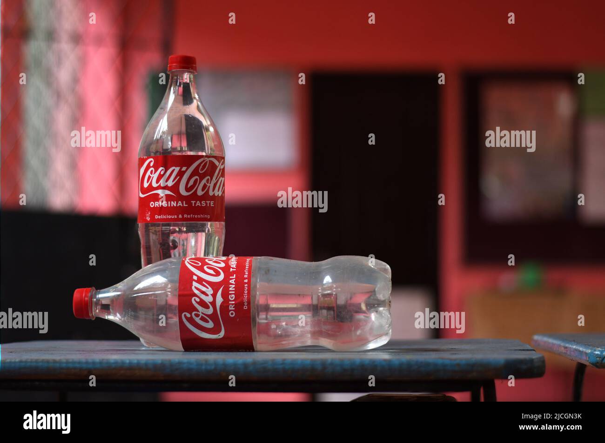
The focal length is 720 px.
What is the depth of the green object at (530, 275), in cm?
436.7
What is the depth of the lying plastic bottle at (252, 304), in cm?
83.1
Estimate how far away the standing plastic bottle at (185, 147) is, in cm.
101.8
